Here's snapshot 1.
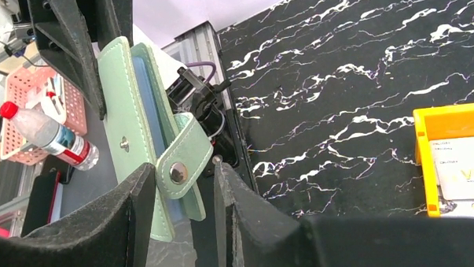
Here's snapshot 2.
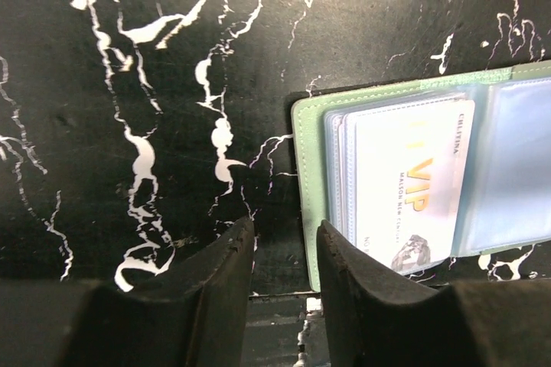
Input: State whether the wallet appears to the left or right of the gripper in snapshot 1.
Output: left
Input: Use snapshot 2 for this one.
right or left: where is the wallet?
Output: right
